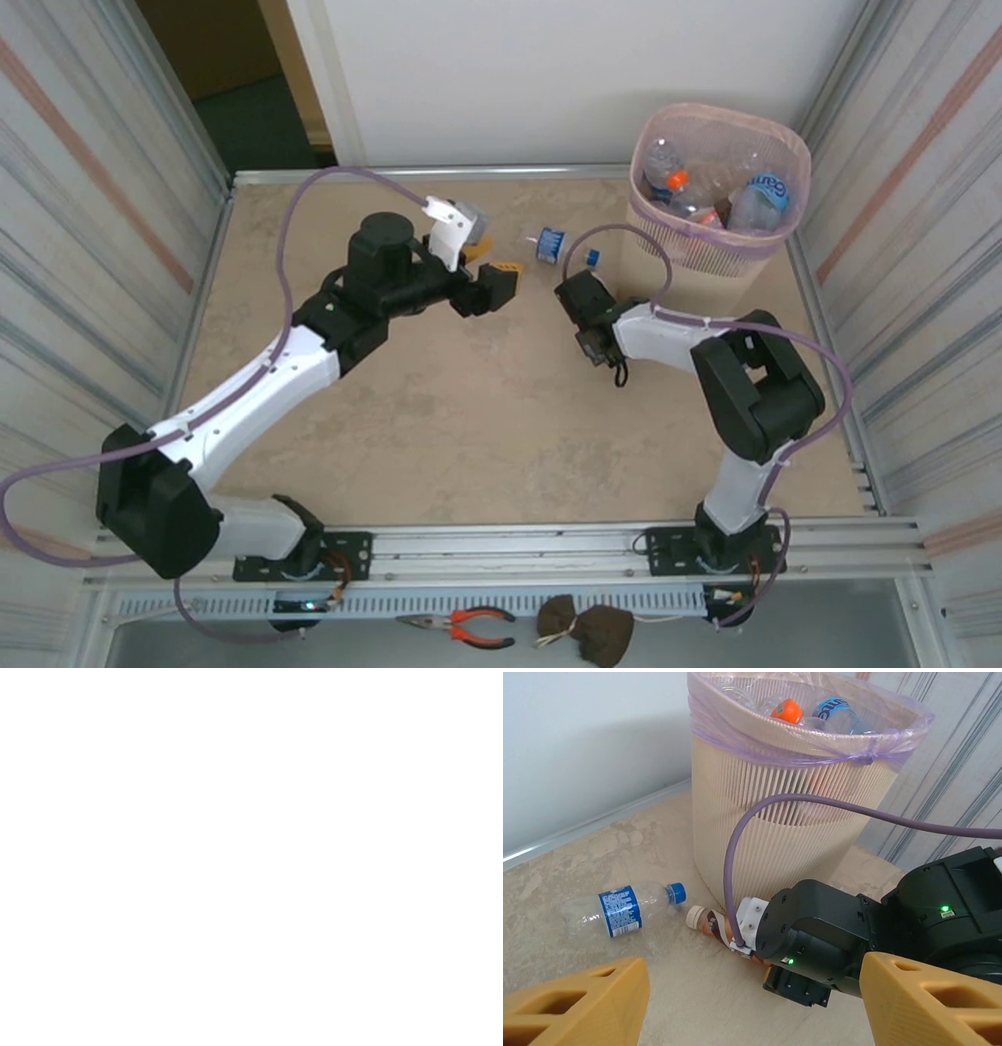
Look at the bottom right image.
**Robot, how far forward along the gripper's axis is the bin located at (768, 847) from your fingertips, in centimetres? Leave out the unit.**
25.8

**Left or right: which way must the jaws travel to line up with the bin located at (768, 847)?**
right

